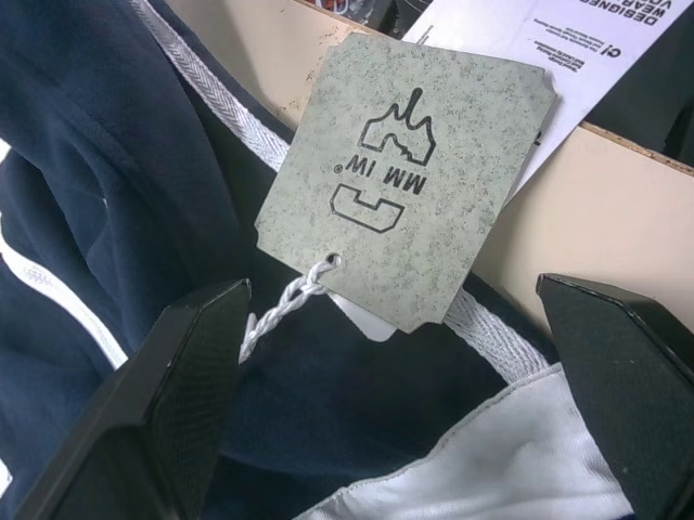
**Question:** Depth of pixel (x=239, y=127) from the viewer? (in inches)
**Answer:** 5.6 in.

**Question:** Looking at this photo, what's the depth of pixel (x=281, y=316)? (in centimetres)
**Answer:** 12.2 cm.

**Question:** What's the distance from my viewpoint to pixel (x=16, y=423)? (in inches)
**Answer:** 6.6 in.

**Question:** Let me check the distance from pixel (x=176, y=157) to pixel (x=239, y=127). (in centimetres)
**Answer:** 2.5 cm.

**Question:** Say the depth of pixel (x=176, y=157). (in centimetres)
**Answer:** 12.8 cm.

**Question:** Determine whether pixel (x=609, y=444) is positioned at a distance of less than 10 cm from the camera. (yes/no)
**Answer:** Yes.

